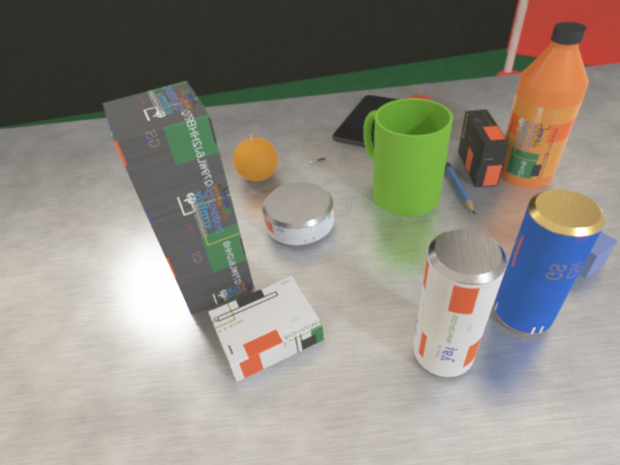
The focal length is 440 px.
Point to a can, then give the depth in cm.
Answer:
(298, 213), 50.3 cm

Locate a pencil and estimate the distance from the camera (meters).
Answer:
(459, 187), 0.555 meters

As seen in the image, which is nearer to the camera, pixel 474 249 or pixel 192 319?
pixel 474 249

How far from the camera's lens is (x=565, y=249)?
32.7 cm

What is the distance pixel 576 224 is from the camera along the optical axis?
31.9 cm

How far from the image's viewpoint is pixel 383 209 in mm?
550

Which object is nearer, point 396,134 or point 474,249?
point 474,249

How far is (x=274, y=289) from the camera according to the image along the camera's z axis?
1.424 ft

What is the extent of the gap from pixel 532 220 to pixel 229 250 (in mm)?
264

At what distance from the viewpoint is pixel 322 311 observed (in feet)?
1.46

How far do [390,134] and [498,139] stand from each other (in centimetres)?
15.1

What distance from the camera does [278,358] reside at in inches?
15.87

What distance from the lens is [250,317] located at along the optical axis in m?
0.41

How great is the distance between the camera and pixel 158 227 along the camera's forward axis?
0.37m

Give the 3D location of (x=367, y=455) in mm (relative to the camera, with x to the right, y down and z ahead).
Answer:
(45, 174, 342)

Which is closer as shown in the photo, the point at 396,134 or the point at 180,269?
the point at 180,269

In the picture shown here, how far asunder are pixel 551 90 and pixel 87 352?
551 mm

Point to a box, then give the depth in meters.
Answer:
(265,327), 0.402 meters

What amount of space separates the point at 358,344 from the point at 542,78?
346 mm

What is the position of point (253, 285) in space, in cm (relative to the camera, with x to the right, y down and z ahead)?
(-6.0, 5.6, 46.7)
